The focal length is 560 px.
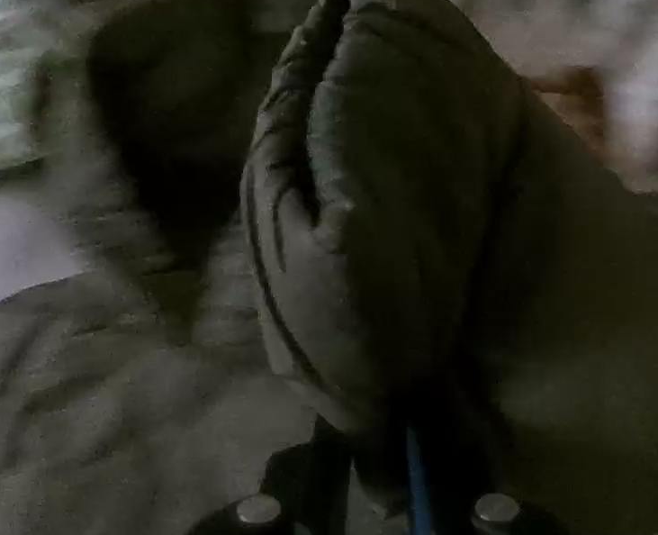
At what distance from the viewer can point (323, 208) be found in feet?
0.290

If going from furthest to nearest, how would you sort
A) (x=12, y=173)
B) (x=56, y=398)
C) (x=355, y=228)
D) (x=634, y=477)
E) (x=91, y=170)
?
(x=12, y=173) > (x=91, y=170) > (x=56, y=398) > (x=634, y=477) > (x=355, y=228)

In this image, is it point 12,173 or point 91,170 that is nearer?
point 91,170

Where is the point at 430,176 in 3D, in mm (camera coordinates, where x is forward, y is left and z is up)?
(98, -18, 17)

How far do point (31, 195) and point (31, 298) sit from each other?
0.195 meters

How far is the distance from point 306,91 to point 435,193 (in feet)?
0.100

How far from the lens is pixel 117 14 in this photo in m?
0.367

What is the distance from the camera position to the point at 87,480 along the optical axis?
0.288 metres

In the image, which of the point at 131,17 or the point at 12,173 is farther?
the point at 12,173

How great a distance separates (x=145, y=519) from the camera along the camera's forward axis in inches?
10.63

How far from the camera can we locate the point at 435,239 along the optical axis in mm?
99

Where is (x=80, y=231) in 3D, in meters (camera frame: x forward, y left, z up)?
(0.413, 0.200, 0.027)

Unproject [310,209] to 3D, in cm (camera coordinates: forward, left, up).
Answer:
(9.0, 0.3, 0.9)

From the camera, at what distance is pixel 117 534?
10.39 inches

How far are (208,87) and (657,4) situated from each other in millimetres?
362

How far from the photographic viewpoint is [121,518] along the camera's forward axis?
10.69 inches

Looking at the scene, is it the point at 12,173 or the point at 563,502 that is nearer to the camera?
the point at 563,502

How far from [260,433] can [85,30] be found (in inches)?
14.55

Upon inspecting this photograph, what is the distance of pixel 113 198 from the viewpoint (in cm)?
39.3

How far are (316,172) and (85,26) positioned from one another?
44.0cm

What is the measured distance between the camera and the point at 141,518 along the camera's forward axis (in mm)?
271

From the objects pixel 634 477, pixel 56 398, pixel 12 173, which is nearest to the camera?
pixel 634 477

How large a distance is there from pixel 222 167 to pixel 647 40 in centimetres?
35.3
